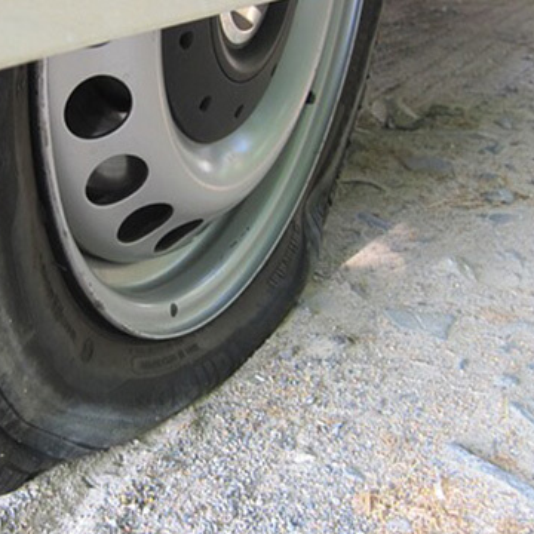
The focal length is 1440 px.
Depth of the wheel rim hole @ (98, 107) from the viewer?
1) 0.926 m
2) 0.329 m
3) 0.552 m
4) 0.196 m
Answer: 1
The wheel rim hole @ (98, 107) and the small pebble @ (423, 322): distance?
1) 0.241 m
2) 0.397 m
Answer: 2
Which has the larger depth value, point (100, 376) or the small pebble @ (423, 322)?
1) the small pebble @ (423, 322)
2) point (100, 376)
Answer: 1
